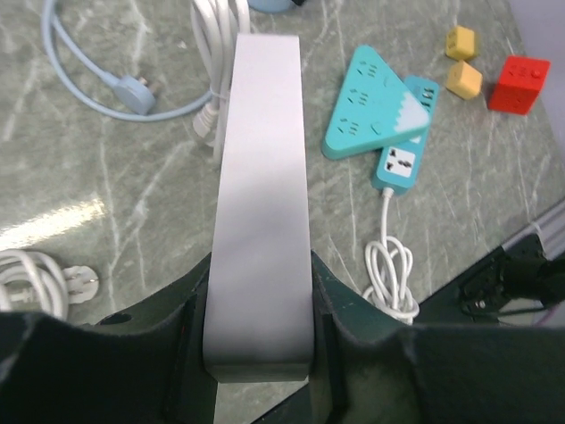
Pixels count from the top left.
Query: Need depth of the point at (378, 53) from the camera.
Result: 0.494 m
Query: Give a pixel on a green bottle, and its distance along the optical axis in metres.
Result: can't see any green bottle
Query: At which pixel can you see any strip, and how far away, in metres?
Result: (261, 177), 0.130 m
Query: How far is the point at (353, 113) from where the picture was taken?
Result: 0.421 m
